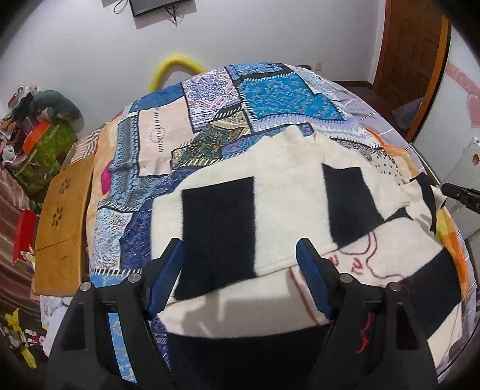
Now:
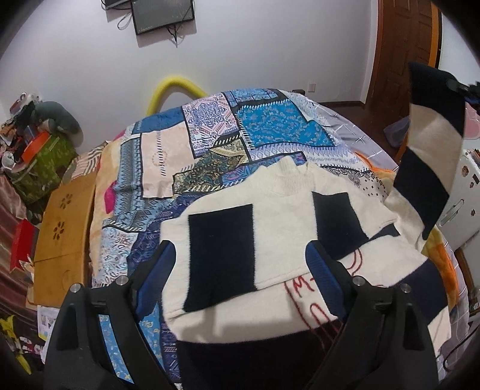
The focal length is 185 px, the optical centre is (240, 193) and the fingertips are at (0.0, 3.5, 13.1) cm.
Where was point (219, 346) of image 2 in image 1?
[213, 341]
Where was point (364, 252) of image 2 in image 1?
[379, 235]
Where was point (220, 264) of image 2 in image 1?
[216, 245]
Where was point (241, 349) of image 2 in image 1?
[237, 345]
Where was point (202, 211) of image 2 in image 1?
[198, 185]
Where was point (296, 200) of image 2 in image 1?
[304, 172]
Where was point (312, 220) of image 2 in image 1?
[322, 195]
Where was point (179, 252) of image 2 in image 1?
[171, 231]
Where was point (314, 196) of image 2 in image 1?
[323, 168]
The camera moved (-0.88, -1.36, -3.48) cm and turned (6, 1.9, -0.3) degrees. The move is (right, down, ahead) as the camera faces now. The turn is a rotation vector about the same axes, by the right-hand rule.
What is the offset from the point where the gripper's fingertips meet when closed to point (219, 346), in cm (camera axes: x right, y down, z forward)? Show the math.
Same point in image 1: (213, 341)
Lens distortion: too large to triangulate
Depth by eye ≈ 16.1 cm
Right of the camera ≈ -2.5 cm
Down from the camera ≈ 18.0 cm
From the fingertips = (right, down, depth) - fingertips = (-2.5, 18.0, 16.1) - (0.0, 3.5, 13.1) = (-2.5, 14.5, 3.0) cm
Between the fingers? no
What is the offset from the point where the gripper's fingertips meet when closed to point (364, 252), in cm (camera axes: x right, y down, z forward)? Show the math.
Same point in image 1: (379, 235)
Lens distortion: too large to triangulate
Depth by eye ≈ 23.6 cm
Right of the camera ≈ 19.9 cm
Down from the camera ≈ 9.5 cm
From the fingertips = (right, down, depth) - fingertips = (19.9, 9.5, 23.6) - (0.0, 3.5, 13.1) = (19.9, 6.0, 10.5) cm
Between the fingers? no
